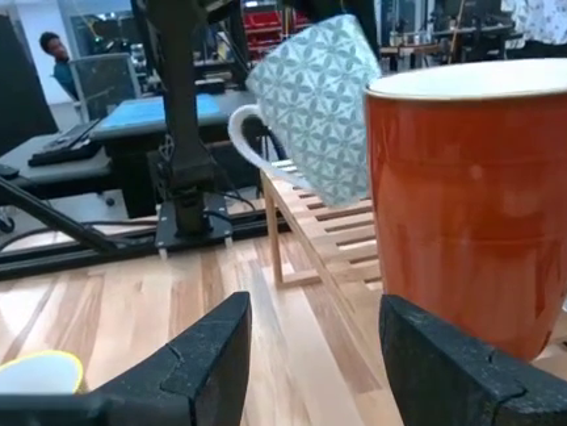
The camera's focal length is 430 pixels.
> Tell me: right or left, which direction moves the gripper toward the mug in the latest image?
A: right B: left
A: right
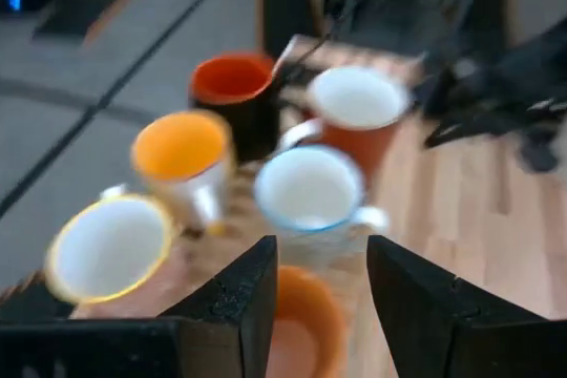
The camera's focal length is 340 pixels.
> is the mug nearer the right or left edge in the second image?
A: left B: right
A: left
